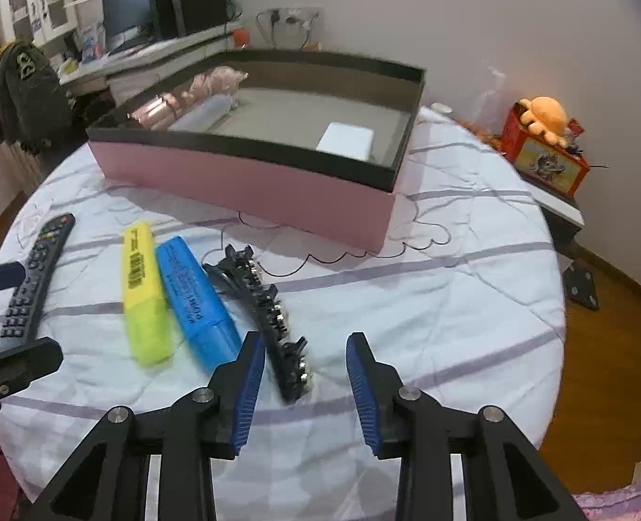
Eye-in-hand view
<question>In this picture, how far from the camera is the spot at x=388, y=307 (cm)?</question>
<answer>About 15.1 centimetres.</answer>
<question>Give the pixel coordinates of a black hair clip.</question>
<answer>x=267, y=318</answer>
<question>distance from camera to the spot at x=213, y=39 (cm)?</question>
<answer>Around 83.2 centimetres.</answer>
